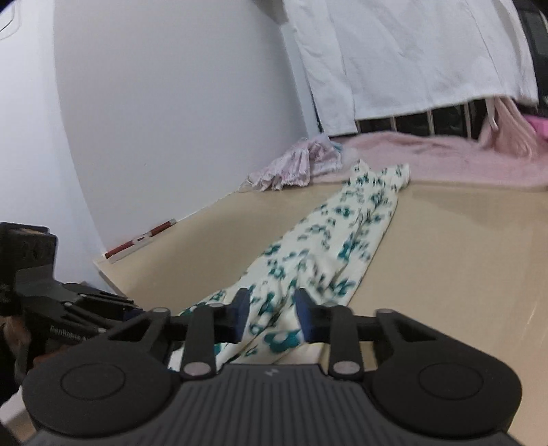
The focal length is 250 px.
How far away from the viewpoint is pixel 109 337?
0.063 meters

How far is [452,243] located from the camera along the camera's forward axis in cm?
26.8

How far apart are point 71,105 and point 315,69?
738mm

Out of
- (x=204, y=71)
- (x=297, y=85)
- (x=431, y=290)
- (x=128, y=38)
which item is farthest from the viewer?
(x=297, y=85)

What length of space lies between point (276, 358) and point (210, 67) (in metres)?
0.793

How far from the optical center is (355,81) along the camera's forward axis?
27.58 inches

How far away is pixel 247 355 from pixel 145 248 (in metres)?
0.414

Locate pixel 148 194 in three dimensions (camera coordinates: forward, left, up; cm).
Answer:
(57.2, 30.6, 9.8)

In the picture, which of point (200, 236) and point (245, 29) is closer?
point (200, 236)

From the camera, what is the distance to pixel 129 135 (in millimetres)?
510

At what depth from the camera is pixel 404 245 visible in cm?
29.5

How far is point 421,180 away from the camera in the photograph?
0.478 meters

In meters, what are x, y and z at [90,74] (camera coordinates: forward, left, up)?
(0.395, 0.426, 0.370)

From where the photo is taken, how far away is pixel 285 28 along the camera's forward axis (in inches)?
34.23

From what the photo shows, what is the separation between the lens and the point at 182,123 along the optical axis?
617 millimetres

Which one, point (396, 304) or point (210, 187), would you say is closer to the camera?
point (396, 304)

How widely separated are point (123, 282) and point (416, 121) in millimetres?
928

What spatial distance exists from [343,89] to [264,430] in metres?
0.883

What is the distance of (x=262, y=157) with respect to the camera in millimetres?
867

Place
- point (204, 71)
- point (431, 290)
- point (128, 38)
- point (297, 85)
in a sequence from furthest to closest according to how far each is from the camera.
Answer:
1. point (297, 85)
2. point (204, 71)
3. point (128, 38)
4. point (431, 290)

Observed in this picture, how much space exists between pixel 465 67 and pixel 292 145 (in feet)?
2.364

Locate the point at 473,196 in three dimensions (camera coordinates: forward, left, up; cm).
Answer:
(36.2, -36.4, 6.9)
